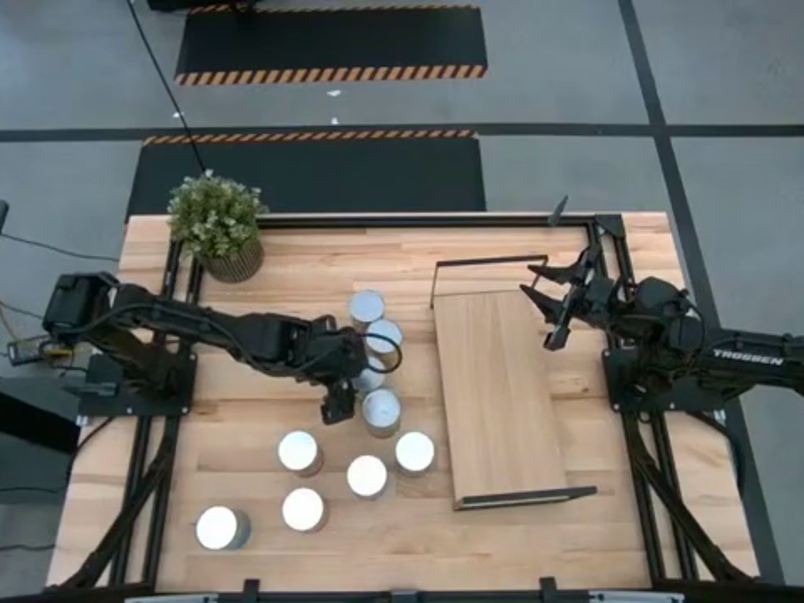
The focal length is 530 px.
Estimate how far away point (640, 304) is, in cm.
78.4
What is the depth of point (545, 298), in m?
0.856
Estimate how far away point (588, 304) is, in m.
0.802
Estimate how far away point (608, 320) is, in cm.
83.5
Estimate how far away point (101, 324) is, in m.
0.662
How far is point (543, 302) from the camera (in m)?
0.855
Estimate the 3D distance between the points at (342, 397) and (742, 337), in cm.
62.3
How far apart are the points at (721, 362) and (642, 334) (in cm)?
15.3
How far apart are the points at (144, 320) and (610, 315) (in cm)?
67.3
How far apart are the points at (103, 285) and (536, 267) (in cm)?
64.5
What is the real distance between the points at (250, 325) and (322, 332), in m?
0.192
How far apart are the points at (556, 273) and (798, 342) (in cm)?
35.7
